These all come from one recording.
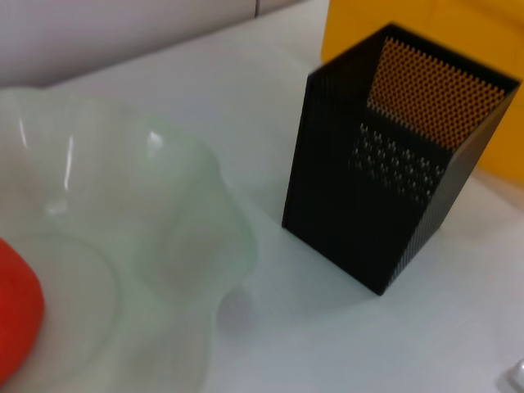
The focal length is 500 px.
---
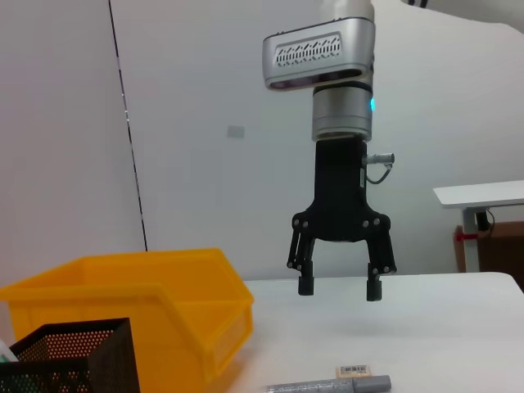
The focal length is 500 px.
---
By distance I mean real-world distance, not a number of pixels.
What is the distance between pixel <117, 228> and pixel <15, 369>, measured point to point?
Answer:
51.3 centimetres
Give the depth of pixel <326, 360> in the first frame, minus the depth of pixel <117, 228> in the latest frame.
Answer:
-57.5 centimetres
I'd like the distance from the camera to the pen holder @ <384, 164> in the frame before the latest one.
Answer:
21.4 centimetres
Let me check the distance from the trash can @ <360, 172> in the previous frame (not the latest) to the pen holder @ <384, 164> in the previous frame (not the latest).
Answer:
1.5 centimetres
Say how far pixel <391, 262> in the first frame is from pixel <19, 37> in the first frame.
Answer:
28.4 centimetres
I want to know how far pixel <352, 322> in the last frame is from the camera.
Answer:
60.4 centimetres
